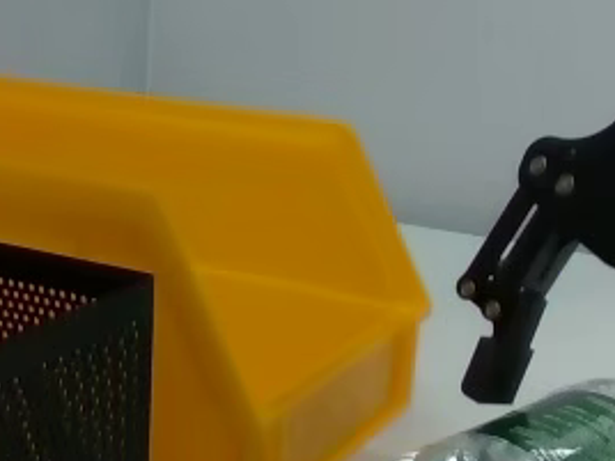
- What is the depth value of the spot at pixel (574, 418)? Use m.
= 0.405
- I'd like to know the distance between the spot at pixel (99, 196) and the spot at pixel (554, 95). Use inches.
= 20.3
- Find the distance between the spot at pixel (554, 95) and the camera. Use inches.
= 33.2
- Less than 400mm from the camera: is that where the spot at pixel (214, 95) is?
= Nope.
